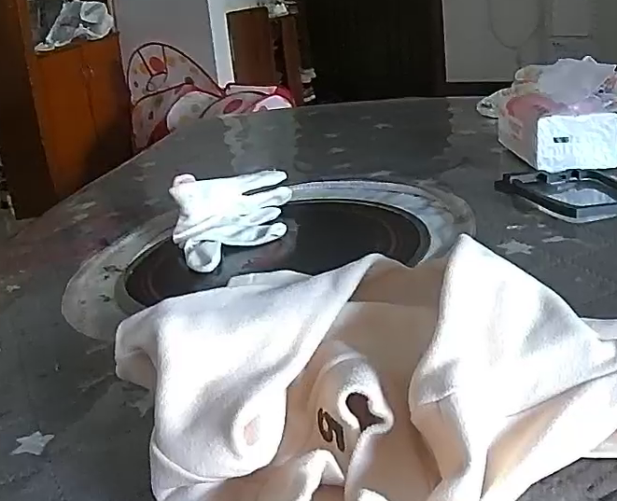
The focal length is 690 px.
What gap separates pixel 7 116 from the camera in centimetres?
329.7

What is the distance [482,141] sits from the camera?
0.757 metres

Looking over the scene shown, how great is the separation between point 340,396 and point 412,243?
0.272m

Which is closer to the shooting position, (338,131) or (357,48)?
(338,131)

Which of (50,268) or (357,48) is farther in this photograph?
(357,48)

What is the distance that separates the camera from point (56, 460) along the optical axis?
31.8 cm

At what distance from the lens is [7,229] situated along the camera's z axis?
3395 mm

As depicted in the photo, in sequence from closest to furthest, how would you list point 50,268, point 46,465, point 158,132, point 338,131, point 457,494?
point 457,494 → point 46,465 → point 50,268 → point 338,131 → point 158,132

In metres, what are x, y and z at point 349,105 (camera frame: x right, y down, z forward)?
(0.057, -0.223, 1.052)

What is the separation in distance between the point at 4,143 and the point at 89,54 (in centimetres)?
66.6

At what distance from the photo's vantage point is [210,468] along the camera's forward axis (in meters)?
0.241

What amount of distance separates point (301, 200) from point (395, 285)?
1.050 feet

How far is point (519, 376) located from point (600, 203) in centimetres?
32.1

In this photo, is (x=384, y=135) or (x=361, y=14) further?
(x=361, y=14)

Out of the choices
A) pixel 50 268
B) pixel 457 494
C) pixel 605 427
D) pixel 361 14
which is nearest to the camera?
pixel 457 494

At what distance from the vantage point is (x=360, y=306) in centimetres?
31.6

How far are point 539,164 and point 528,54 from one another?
391.2cm

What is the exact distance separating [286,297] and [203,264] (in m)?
0.217

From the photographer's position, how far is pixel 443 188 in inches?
24.11

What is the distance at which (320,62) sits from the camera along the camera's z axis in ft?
15.235

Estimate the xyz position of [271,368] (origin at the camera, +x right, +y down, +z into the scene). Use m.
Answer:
(-0.015, 0.047, 0.275)

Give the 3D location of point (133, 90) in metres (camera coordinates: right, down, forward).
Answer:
(-1.030, -0.953, 3.898)

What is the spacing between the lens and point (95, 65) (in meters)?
3.669
